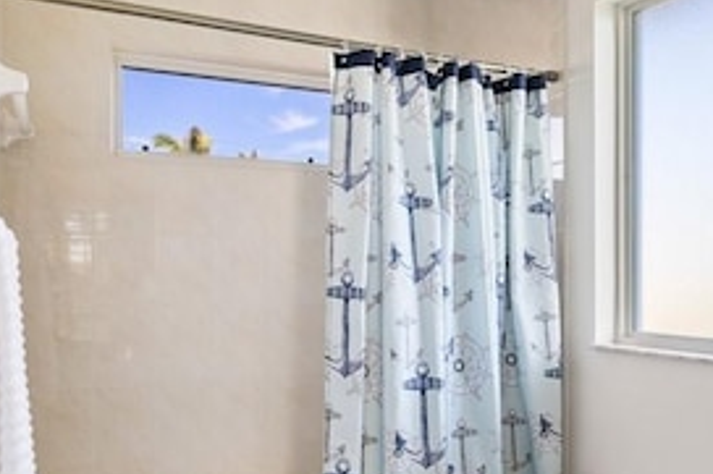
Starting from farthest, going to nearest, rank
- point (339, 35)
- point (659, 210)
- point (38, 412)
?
1. point (339, 35)
2. point (38, 412)
3. point (659, 210)

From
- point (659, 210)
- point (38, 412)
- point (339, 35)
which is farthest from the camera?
point (339, 35)

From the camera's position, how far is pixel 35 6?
8.44 ft

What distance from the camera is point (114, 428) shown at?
8.39 feet

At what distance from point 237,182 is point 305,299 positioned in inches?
20.8

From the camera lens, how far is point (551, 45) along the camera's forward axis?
230 cm

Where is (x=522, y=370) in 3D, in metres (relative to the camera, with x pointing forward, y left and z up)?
(2.14, -0.52, -0.42)

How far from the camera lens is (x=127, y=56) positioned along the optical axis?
2.70 metres

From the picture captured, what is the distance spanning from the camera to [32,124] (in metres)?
2.52

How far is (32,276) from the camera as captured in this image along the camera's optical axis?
8.20ft

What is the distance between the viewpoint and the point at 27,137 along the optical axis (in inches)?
90.0

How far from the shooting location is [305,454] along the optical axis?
2.79m

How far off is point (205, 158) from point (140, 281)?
0.52 m

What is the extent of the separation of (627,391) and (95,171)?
1.91 m

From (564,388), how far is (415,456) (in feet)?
1.81

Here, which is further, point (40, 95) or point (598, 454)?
point (40, 95)

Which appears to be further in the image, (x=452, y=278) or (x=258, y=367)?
(x=258, y=367)

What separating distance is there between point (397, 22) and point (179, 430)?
6.12 feet

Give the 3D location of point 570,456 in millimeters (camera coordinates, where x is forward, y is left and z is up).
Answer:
(2107, -659, -679)

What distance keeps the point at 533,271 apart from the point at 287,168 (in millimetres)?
1135

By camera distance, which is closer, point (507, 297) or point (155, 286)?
point (507, 297)

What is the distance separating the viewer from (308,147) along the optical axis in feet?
9.58

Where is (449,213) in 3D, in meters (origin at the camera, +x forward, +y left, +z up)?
(2.06, -0.28, 0.06)
